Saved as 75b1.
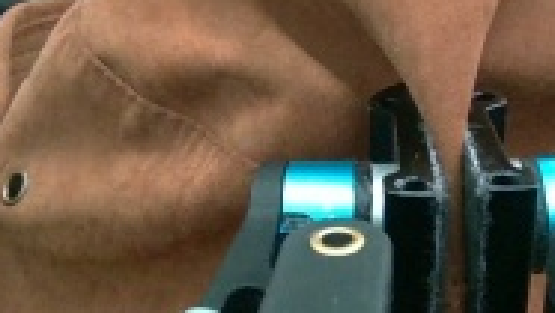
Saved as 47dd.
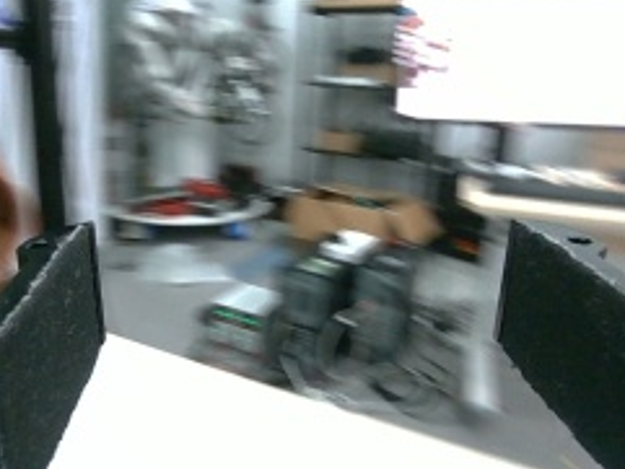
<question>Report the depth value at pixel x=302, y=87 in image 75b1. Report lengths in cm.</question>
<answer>14 cm</answer>
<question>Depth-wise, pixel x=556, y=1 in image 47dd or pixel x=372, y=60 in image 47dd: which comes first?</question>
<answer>pixel x=556, y=1 in image 47dd</answer>
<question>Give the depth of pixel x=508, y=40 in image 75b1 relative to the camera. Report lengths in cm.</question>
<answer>13 cm</answer>
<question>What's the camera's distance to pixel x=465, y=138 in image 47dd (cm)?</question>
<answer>321 cm</answer>
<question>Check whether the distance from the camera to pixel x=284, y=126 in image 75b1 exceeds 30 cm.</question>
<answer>no</answer>
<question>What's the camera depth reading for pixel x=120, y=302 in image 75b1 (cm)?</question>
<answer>16 cm</answer>
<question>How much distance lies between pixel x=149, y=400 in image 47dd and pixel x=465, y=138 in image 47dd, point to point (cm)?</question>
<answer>293 cm</answer>
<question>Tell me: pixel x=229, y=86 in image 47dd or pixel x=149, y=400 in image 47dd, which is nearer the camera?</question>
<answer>pixel x=149, y=400 in image 47dd</answer>
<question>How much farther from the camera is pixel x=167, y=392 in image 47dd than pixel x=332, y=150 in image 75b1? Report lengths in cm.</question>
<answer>40 cm</answer>
